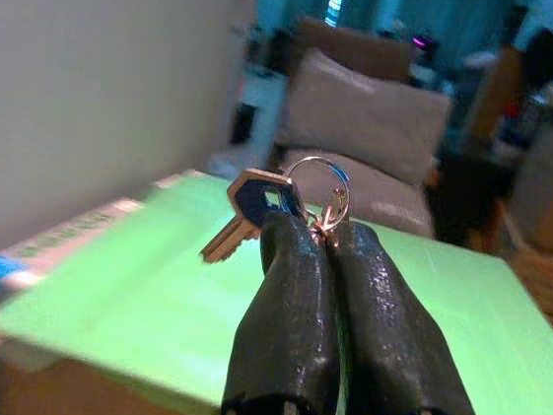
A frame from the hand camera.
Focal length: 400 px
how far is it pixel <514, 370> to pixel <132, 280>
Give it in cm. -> 45.6 cm
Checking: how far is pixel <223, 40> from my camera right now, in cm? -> 82.8 cm
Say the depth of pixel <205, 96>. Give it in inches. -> 32.3 in
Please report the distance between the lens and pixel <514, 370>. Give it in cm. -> 46.9 cm
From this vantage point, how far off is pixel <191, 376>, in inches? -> 13.9 in
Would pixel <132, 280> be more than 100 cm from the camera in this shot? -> no
